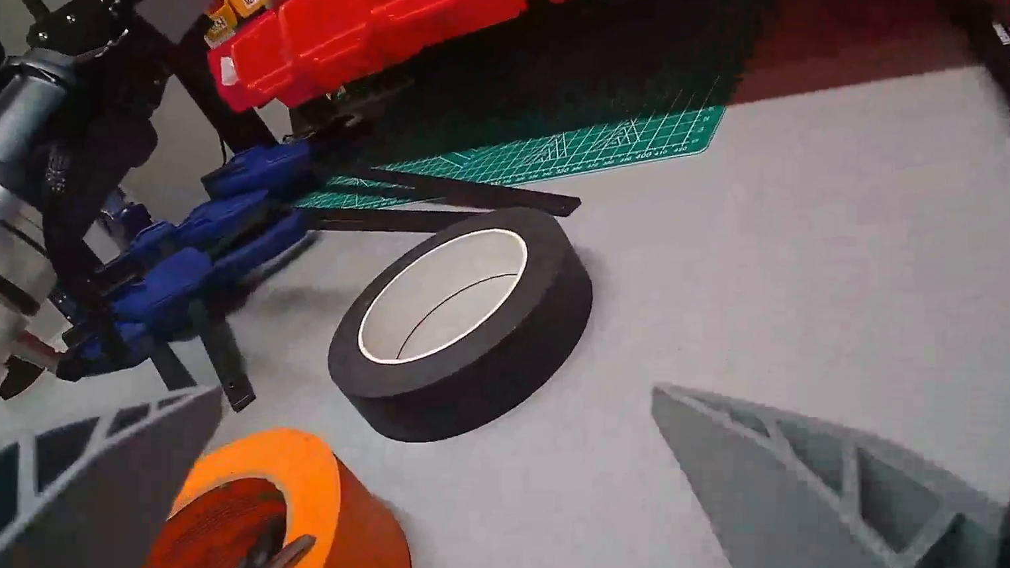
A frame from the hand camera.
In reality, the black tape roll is 98 mm wide.
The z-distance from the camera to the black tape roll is 217 mm.
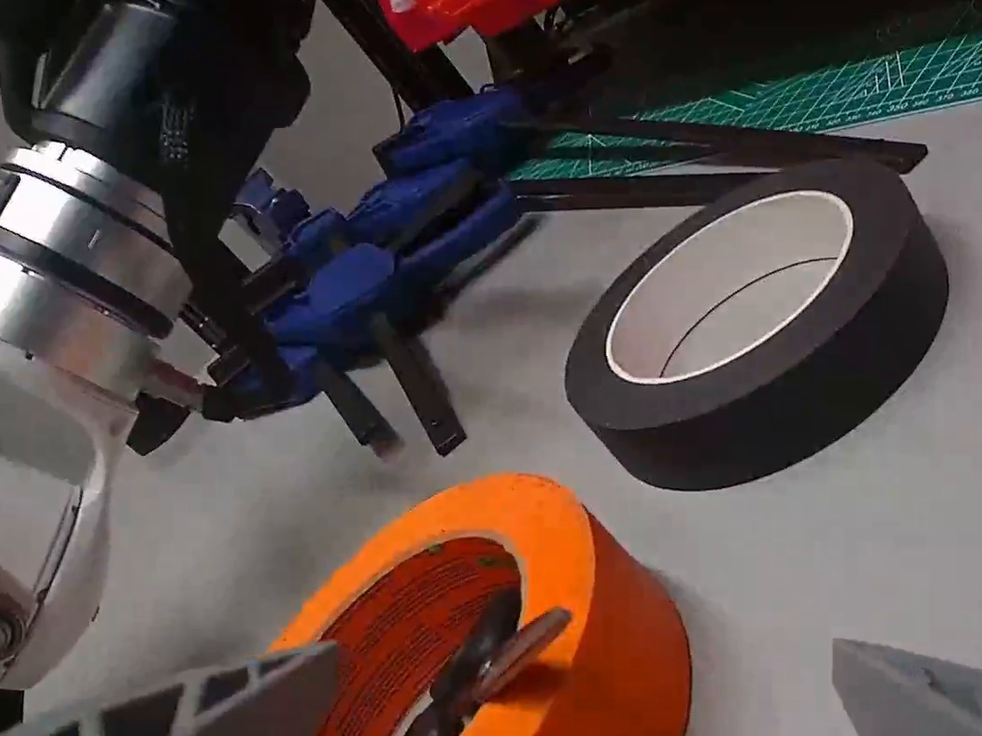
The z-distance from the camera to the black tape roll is 209 mm.
